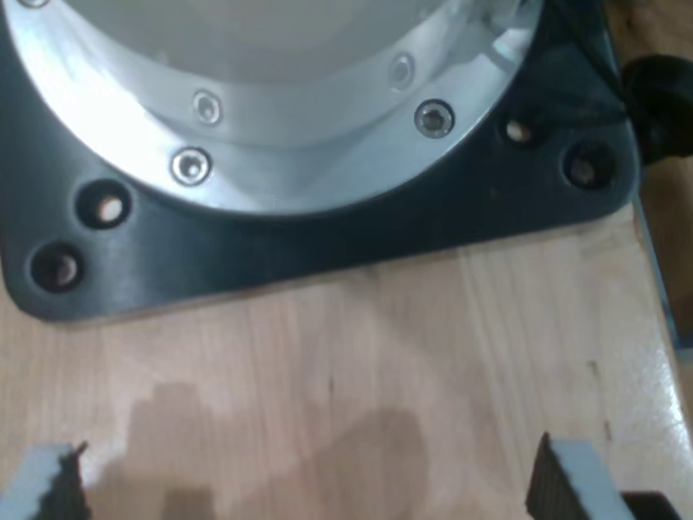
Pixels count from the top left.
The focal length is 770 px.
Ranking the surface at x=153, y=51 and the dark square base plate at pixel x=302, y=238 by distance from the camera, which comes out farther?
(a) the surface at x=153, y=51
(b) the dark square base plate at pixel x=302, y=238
b

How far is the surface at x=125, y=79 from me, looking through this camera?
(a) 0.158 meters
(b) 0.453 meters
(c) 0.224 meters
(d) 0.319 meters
a

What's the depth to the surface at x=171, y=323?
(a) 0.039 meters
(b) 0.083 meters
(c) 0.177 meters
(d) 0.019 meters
c

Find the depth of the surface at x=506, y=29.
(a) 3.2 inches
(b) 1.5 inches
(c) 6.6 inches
c

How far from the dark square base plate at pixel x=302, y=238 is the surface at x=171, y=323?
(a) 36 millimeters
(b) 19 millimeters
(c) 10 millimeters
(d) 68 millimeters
a

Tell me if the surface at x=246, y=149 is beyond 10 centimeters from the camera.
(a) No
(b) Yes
b

